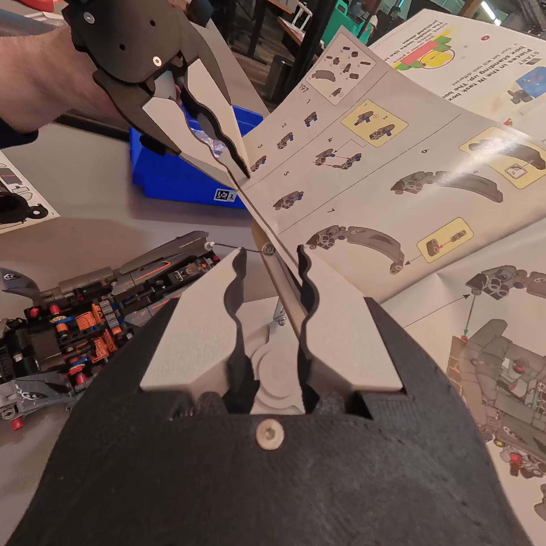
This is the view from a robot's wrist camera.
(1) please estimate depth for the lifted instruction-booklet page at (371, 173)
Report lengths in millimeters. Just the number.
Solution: 196
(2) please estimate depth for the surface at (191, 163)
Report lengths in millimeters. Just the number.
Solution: 222
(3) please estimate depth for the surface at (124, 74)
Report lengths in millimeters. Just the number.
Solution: 173
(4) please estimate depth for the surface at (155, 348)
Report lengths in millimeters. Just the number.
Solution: 72
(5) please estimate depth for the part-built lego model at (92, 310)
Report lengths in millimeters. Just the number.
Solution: 256
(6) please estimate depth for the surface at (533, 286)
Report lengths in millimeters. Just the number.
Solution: 140
